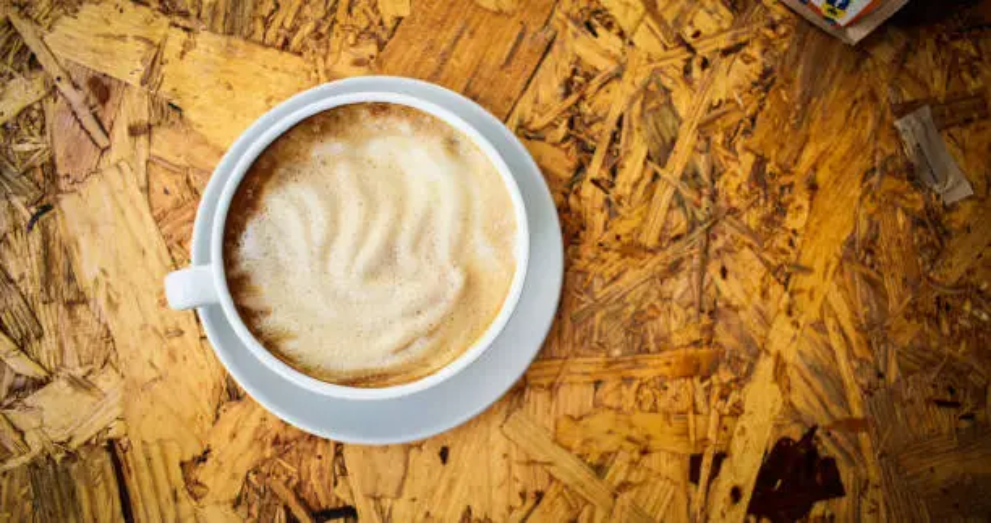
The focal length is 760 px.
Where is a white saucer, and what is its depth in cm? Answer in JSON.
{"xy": [462, 384], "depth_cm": 31.0}
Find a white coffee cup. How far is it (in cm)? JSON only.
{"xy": [214, 274], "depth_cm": 27.1}
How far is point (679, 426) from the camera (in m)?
0.34
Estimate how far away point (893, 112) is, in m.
0.35
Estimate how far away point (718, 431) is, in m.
0.34
